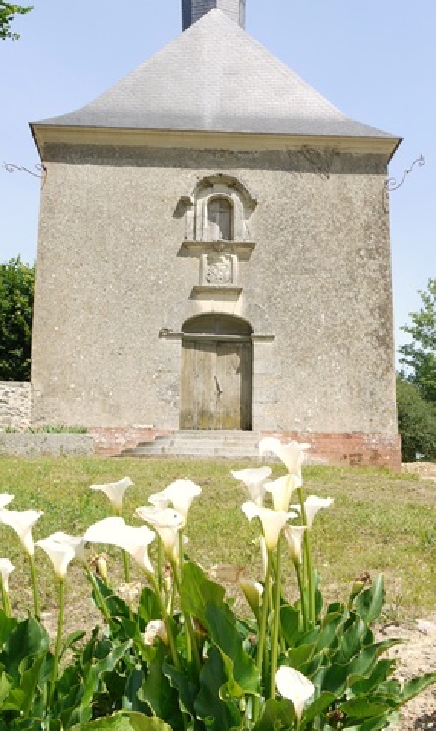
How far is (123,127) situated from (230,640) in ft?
48.4

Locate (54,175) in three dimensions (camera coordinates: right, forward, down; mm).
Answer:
(-3281, 15720, -3818)

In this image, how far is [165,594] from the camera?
2.32m

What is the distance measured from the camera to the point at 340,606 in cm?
262

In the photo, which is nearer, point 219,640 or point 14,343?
point 219,640

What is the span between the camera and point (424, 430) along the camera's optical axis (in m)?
28.6

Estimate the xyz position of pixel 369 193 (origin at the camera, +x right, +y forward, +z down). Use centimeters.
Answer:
(310, 1612, -353)

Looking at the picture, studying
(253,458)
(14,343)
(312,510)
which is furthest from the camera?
(14,343)

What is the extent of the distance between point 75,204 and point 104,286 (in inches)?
70.9

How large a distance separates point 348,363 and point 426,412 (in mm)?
14626

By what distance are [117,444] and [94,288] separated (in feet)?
10.1

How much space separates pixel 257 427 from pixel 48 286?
4.91m

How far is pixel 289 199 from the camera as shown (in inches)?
627

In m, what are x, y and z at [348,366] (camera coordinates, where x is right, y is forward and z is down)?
(2.55, 15.53, 0.01)

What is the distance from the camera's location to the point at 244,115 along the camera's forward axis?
16.3 metres

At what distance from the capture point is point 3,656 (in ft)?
7.11

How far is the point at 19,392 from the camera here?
14821 millimetres

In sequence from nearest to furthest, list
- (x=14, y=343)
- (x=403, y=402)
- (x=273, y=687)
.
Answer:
1. (x=273, y=687)
2. (x=14, y=343)
3. (x=403, y=402)

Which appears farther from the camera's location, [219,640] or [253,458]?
[253,458]

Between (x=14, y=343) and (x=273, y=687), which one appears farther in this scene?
(x=14, y=343)

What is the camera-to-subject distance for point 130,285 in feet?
50.6

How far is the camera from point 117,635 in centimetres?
247

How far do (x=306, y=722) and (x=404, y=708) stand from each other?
1.11 meters
